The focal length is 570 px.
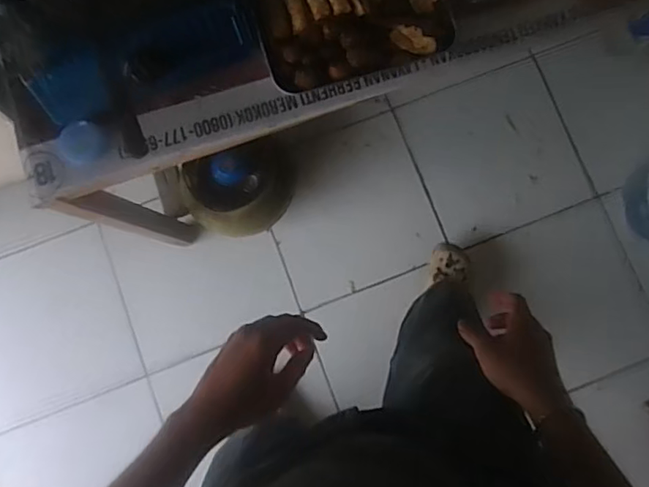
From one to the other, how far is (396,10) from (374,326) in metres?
0.89

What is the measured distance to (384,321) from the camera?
1460 millimetres

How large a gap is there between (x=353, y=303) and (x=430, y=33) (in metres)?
0.84

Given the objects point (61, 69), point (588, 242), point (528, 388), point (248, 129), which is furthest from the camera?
point (588, 242)

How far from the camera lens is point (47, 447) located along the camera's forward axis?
1489 mm

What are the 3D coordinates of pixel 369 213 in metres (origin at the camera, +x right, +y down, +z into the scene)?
(0.114, -0.082, 1.472)

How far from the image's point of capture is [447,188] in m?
1.47

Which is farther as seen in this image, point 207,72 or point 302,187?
point 302,187

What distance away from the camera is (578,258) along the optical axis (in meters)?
1.45

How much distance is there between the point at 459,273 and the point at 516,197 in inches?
10.78

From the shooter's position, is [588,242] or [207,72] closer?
[207,72]

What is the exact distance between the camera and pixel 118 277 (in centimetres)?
147.0

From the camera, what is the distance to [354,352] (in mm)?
1456

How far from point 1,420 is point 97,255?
462 mm

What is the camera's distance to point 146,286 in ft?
4.85

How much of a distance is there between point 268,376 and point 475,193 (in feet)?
3.42

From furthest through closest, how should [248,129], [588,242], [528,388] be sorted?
1. [588,242]
2. [248,129]
3. [528,388]

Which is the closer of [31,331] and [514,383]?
[514,383]

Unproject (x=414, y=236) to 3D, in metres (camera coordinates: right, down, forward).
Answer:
(0.227, -0.022, 1.456)

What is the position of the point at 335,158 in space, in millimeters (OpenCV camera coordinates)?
(28, -224, 1466)

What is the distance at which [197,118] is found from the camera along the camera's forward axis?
75.6 cm

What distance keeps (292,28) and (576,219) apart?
100.8cm

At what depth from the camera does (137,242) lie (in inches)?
57.80
